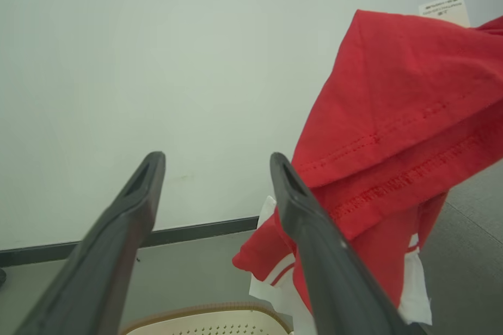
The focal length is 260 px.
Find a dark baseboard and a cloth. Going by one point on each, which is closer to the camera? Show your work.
Dark baseboard: pixel (52, 252), depth ≈ 58.5 cm
Cloth: pixel (439, 96), depth ≈ 11.8 cm
Compare the depths: 11.8 < 58.5
Answer: cloth
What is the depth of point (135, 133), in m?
0.515
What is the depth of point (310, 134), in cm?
16.4
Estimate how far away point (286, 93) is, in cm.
57.0
